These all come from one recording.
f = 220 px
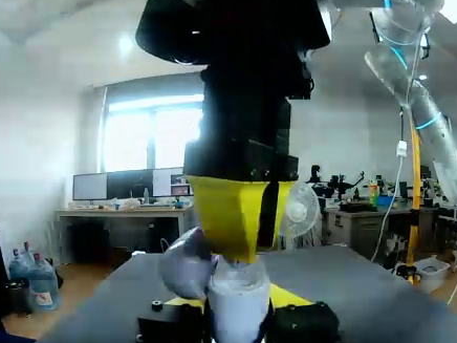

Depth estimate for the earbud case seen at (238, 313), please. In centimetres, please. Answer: approx. 7.3 cm
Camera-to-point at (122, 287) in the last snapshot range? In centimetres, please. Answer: approx. 39.0 cm
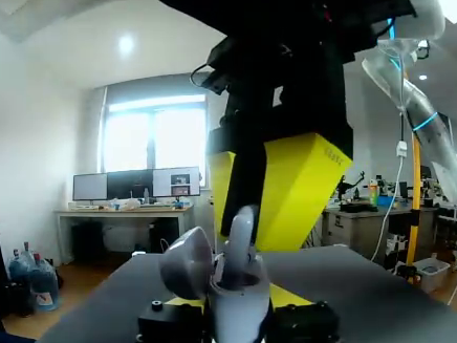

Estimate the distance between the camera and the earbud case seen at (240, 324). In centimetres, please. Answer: approx. 6.4 cm
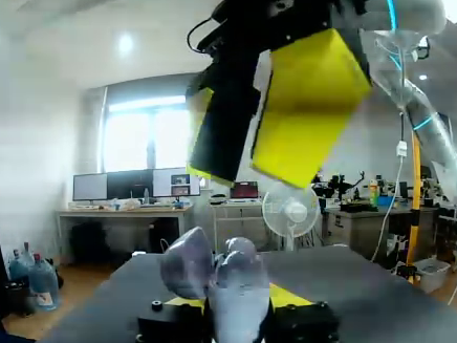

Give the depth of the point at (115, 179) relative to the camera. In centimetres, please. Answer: approx. 244.6 cm
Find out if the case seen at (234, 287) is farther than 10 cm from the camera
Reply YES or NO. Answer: NO
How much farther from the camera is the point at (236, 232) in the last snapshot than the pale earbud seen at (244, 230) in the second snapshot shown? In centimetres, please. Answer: 228.3 cm
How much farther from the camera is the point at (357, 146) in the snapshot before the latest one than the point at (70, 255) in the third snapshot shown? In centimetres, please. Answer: 47.9 cm
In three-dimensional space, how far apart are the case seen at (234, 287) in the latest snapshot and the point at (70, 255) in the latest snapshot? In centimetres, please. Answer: approx. 313.6 cm
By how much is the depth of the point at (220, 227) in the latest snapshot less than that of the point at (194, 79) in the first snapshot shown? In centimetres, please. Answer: 50.7 cm
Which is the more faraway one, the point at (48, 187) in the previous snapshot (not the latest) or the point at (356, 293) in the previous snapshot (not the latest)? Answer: the point at (48, 187) in the previous snapshot (not the latest)
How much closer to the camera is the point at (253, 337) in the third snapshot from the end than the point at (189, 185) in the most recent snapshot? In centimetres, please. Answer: 240.4 cm
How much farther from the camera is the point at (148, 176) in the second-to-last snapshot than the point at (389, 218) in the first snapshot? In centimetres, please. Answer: 106.8 cm
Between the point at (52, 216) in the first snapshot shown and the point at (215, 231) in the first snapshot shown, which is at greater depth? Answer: the point at (52, 216) in the first snapshot shown
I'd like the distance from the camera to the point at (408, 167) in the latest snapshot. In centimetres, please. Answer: approx. 254.5 cm
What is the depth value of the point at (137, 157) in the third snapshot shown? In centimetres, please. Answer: approx. 287.2 cm
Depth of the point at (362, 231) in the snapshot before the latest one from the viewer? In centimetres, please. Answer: approx. 132.2 cm
